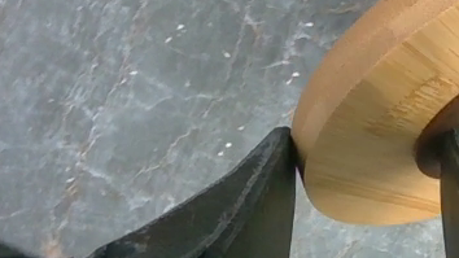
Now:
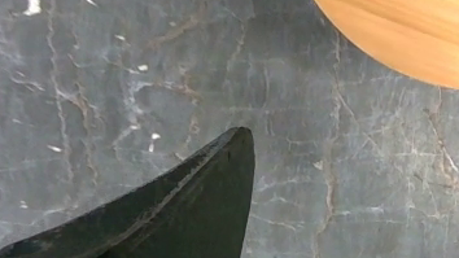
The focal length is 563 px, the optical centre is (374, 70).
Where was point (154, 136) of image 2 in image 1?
[295, 74]
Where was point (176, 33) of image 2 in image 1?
[342, 10]
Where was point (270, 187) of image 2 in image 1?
hidden
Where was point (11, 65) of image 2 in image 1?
out of view
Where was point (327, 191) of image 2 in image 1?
hidden
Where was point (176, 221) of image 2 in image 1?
on the gripper
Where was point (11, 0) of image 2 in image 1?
out of view
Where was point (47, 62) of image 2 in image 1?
out of view
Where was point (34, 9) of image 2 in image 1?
out of view
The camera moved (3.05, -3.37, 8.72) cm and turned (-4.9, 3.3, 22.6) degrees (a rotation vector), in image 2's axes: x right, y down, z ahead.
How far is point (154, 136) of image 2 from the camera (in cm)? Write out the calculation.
Same point in image 1: (295, 74)
Lens distortion: small
Without the rotation = (295, 74) rotated by (4.9, -3.3, -22.6) degrees = (261, 64)
Disparity in x = 261 - 154 = 107 px
Pixels from centre = 261 - 374 = -113 px
Depth = (focal length * move right - pixels from centre * move ahead) / disparity = (563 * 3.05 - (-113) * 8.72) / 107 = (1717.15 - (-985.36)) / 107 = 2702.51 / 107 = 25.3 cm
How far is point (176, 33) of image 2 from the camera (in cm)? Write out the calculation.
Same point in image 1: (342, 10)
Lens distortion: small
Without the rotation = (342, 10) rotated by (4.9, -3.3, -22.6) degrees = (279, -15)
Disparity in x = 279 - 176 = 103 px
Pixels from centre = 279 - 374 = -95 px
Depth = (focal length * move right - pixels from centre * move ahead) / disparity = (563 * 3.05 - (-95) * 8.72) / 103 = (1717.15 - (-828.4)) / 103 = 2545.55 / 103 = 24.7 cm
